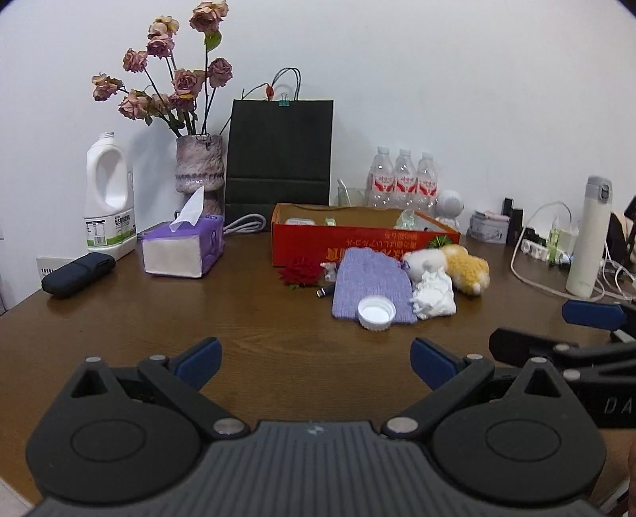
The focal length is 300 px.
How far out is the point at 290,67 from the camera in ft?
2.222

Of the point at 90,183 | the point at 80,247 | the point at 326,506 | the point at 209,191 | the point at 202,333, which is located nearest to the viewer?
the point at 326,506

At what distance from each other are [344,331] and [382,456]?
261 mm

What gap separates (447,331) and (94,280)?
498mm

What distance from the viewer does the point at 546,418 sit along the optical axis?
4.7cm

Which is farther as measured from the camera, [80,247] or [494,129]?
[80,247]

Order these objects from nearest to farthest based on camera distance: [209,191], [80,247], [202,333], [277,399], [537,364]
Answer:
1. [537,364]
2. [277,399]
3. [202,333]
4. [209,191]
5. [80,247]

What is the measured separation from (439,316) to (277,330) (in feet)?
0.640

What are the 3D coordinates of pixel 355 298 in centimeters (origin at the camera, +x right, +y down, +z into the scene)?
(4.5, 3.7, 34.4)

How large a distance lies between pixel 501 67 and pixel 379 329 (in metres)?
0.930

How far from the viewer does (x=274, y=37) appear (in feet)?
2.111

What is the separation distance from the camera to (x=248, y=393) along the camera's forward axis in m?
0.212

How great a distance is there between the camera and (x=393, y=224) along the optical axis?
68.7 centimetres

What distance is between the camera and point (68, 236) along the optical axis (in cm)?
83.5

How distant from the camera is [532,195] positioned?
0.778 m

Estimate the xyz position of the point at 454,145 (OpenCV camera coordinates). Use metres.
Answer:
(0.397, -0.349, 0.742)

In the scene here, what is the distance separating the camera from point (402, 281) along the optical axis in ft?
1.215

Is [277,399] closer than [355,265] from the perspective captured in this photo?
Yes

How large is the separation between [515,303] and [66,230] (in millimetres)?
1355

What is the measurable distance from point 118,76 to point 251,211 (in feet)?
2.280

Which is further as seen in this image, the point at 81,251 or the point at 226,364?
the point at 81,251

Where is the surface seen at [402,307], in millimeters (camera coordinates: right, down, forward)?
(98, 46, 329)

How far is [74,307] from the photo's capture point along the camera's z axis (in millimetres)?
294
